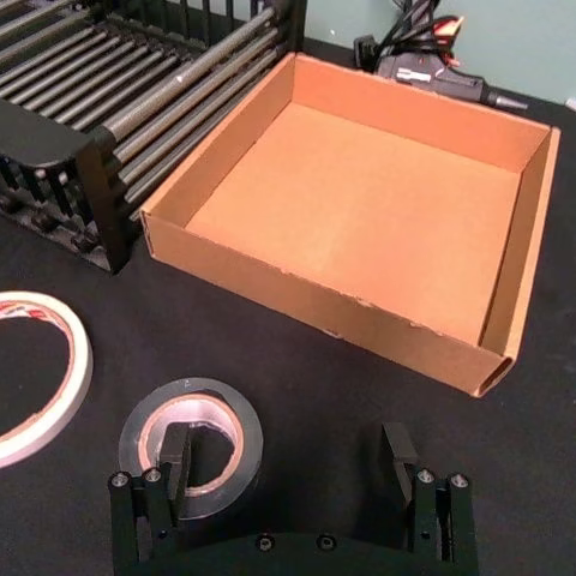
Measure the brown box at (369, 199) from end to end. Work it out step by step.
Physical size ≈ 19.9 cm
Edge pixels: (213, 133), (534, 270)
Size in the image = √((534 - 213)² + (270 - 133)²) = 349 px
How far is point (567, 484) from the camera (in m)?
0.214
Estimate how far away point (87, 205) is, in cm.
23.6
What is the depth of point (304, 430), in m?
0.226
